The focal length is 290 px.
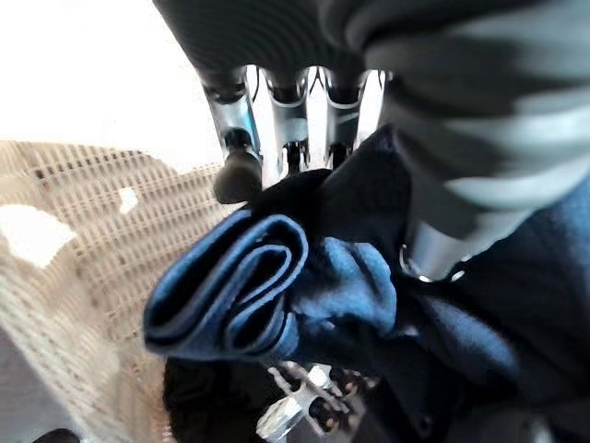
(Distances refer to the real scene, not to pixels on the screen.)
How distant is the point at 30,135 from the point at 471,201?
0.961 feet

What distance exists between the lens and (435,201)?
7.1cm

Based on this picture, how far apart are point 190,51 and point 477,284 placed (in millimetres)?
116

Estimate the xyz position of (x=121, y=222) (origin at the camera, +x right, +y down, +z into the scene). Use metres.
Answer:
(-0.170, -0.014, 0.273)

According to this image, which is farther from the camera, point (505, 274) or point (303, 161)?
point (303, 161)

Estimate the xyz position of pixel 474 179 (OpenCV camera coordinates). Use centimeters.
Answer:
(3.6, -1.2, 6.0)

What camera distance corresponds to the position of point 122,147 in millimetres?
255

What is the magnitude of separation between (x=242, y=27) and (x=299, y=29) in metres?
0.01

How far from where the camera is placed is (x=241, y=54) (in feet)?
0.25

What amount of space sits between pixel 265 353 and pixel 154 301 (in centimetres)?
4.6

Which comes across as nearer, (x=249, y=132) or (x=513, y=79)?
(x=513, y=79)

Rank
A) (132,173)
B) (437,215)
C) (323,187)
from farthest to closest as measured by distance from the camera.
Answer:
(132,173) > (323,187) > (437,215)

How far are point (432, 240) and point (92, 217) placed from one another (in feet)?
0.94

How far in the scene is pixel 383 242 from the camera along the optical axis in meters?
0.10

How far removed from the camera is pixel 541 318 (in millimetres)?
92

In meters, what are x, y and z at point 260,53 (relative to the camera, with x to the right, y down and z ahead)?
(-0.011, -0.048, 0.076)

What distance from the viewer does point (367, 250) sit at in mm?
111

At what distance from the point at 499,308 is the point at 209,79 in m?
0.12

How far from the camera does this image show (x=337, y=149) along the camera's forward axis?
13.8 cm

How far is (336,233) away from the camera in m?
0.11

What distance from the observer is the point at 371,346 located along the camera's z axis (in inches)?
4.42

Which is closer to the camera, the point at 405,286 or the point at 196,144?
the point at 405,286

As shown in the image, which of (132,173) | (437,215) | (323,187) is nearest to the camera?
(437,215)
